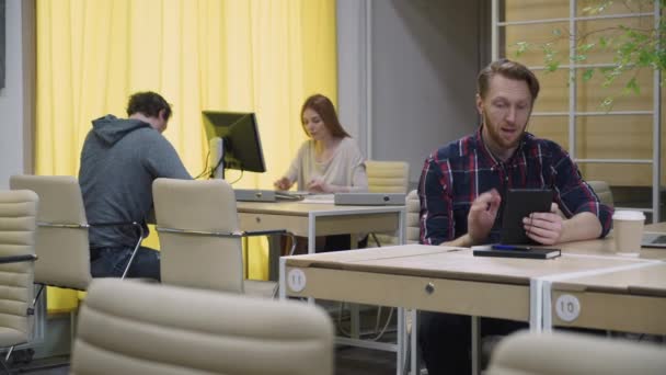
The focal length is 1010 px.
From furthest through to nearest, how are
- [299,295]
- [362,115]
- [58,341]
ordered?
[362,115] > [58,341] > [299,295]

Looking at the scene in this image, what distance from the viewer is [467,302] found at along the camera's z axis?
231 centimetres

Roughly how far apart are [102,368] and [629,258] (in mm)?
1728

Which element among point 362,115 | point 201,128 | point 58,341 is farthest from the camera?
point 362,115

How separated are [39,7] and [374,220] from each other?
7.12 ft

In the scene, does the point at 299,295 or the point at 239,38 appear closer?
the point at 299,295

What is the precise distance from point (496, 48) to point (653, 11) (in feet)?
3.35

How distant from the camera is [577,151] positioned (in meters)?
6.72

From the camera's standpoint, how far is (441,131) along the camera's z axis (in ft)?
28.8

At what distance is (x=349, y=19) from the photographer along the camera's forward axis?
765cm

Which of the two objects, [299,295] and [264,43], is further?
[264,43]

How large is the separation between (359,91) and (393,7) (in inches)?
32.9

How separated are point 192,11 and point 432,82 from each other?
286 centimetres

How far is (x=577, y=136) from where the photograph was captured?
6.71 metres

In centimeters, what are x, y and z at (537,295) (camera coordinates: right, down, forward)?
(44, 23, 218)

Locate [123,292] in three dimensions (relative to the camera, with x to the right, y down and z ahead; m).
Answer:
(-0.28, 0.14, 1.37)

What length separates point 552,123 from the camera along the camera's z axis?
6.79 m

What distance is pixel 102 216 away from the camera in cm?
470

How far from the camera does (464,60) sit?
9016 millimetres

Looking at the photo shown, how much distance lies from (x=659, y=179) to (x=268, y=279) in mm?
2511

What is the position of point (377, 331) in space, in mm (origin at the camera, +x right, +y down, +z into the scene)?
(263, 853, 5988)

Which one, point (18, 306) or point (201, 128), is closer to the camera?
point (18, 306)

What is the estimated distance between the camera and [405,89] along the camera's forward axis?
8.29 metres
